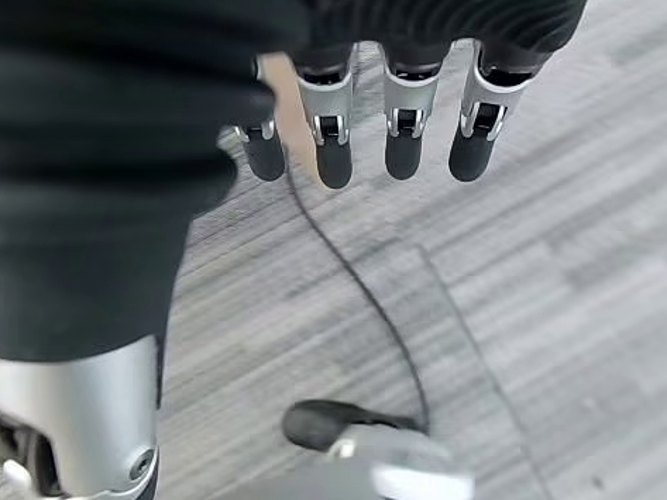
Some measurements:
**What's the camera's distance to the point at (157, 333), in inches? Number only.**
2.9

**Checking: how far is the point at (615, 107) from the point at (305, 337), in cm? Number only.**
53.3

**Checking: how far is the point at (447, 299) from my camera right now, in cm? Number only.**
60.0

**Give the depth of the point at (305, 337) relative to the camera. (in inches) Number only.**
23.0

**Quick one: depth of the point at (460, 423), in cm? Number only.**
59.2

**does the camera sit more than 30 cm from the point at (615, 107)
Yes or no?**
Yes.

